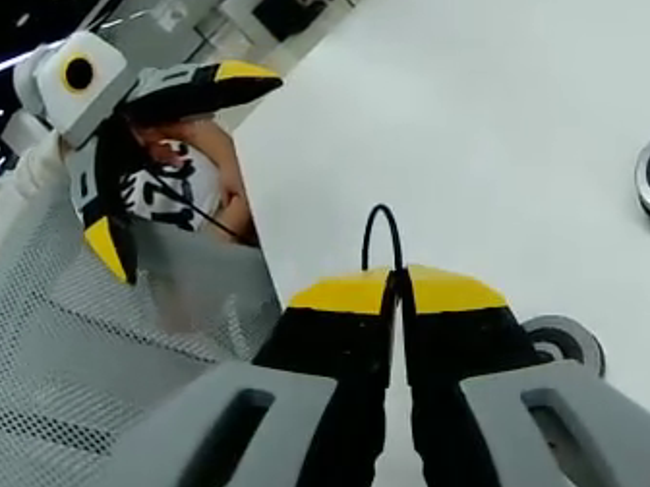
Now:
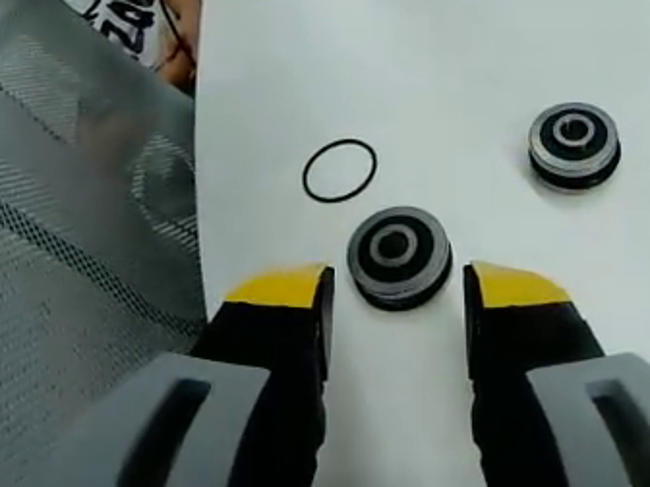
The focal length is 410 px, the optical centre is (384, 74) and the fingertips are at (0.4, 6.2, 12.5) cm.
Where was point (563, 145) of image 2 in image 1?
out of view
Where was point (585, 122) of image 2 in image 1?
out of view
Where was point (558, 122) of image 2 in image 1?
out of view
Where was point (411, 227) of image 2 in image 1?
[554, 342]
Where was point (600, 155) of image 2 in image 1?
out of view
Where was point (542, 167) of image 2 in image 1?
out of view
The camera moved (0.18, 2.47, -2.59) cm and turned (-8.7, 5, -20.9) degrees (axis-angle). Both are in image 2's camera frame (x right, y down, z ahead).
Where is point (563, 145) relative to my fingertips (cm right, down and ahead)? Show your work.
Same point in image 1: out of view, so can't triangulate
Estimated depth: about 16.2 cm
Right of the camera: about 7.7 cm
Down from the camera: about 3.1 cm
Offset = (right, down, depth) - fingertips = (7.7, 3.1, 16.2) - (0.4, 6.2, 12.5) = (7.3, -3.1, 3.7) cm
Between the fingers? no
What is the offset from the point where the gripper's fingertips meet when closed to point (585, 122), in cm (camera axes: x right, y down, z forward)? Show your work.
Same point in image 1: out of view, so can't triangulate
Estimated depth: about 16.6 cm
Right of the camera: about 8.9 cm
Down from the camera: about 2.1 cm
Offset = (right, down, depth) - fingertips = (8.9, 2.1, 16.6) - (0.4, 6.2, 12.5) = (8.5, -4.1, 4.1) cm
Between the fingers? no
